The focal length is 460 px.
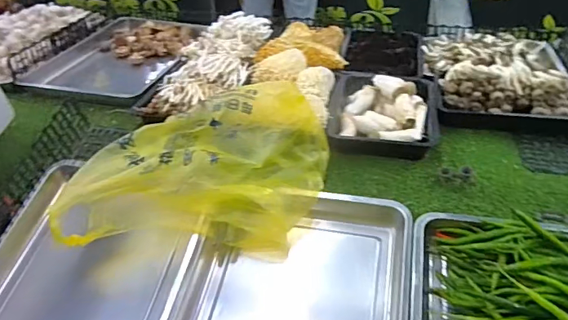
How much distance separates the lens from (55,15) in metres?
1.591

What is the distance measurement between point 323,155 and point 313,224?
145 mm

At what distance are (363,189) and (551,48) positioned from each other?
865mm

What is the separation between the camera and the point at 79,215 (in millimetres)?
813

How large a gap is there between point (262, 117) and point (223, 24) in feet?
2.250

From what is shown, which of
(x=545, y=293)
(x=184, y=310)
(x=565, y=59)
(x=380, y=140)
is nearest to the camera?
(x=545, y=293)

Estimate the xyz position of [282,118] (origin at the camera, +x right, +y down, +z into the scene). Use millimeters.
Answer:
(-2, -84, 930)

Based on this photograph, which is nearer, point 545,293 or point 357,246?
point 545,293

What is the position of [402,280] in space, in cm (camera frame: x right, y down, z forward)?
(20.8, 21.1, 80.2)

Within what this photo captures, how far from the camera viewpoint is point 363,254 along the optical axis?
2.912 feet

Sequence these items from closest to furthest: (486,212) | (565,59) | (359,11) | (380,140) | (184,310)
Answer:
(184,310), (486,212), (380,140), (565,59), (359,11)

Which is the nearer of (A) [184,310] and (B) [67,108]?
(A) [184,310]

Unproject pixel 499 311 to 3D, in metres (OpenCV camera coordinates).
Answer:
(0.340, 0.238, 0.720)

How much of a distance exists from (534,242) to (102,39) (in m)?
1.483

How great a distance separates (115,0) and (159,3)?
31.6 centimetres

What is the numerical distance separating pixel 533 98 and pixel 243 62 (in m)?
0.755

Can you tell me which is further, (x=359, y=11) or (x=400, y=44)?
(x=359, y=11)

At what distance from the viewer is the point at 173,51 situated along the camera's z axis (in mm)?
1559

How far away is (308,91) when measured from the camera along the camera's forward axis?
111.0 cm

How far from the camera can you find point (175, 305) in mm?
804

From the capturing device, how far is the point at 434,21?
7.341 ft

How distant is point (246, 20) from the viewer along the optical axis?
151.8 centimetres

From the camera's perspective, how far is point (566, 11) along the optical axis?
6.963 ft
